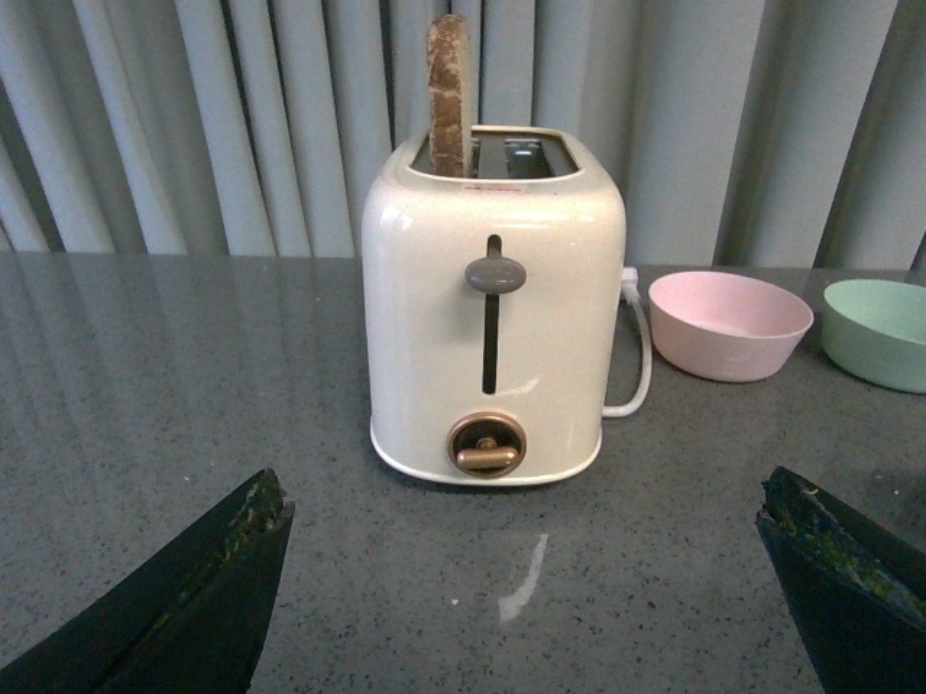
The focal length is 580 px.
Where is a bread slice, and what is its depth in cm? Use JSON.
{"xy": [449, 35], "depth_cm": 28.9}
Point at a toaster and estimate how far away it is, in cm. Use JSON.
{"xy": [494, 268], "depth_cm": 22.4}
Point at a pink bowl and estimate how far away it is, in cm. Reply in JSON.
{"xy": [725, 343], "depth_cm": 39.5}
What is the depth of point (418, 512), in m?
0.304
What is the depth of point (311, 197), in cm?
60.7
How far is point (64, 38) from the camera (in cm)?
54.6
